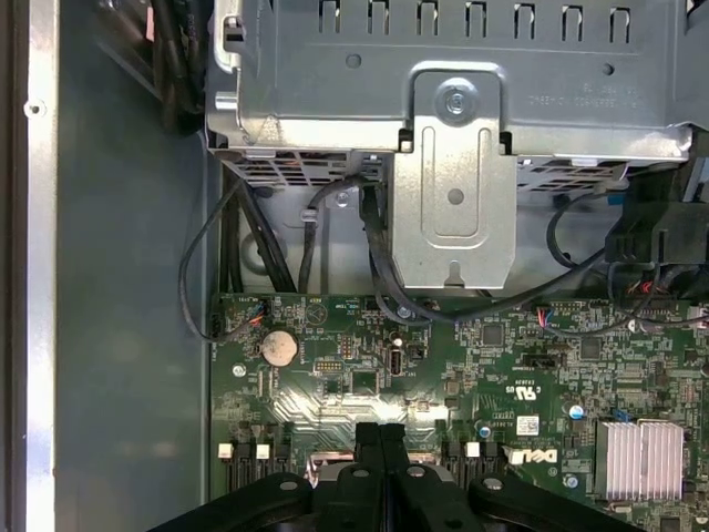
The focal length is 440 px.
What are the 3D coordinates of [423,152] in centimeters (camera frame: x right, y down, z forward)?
(2.8, -4.6, 17.0)

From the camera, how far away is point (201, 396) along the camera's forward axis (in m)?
0.244

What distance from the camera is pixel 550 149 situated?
173 millimetres

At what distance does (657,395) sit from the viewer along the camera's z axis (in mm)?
257

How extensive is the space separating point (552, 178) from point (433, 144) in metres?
0.087

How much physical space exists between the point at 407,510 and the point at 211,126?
5.79 inches

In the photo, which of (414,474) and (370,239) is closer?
(414,474)

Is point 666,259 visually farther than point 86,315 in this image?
Yes

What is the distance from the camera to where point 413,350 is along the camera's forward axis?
252 mm

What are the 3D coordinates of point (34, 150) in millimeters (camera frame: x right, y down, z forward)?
(-73, -28, 100)

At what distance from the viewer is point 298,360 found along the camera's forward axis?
253mm

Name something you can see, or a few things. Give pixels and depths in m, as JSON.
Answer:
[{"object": "board", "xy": [332, 377], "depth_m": 0.253}]

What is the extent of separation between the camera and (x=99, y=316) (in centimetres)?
12.9

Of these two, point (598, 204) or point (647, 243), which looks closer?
point (647, 243)

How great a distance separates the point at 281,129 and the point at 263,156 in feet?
0.046

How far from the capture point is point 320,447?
253 millimetres

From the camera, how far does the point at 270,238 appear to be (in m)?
0.259

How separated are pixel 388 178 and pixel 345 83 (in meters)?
0.040
